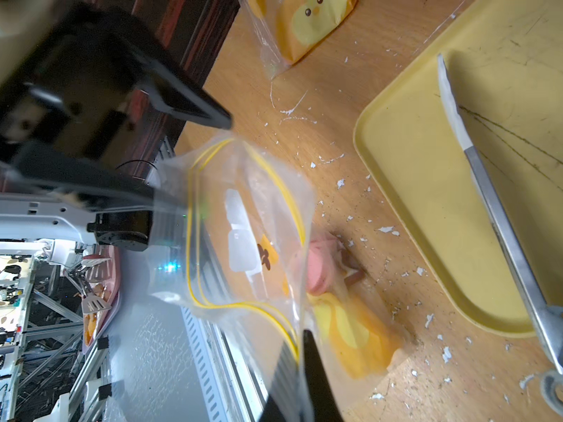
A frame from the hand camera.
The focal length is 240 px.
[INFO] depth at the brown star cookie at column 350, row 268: 9 inches
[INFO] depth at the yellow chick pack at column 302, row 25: 13 inches
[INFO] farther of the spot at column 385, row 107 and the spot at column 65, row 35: The spot at column 385, row 107
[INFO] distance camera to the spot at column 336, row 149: 11 inches
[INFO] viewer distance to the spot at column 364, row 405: 8 inches
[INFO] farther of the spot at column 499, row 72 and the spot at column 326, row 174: The spot at column 326, row 174
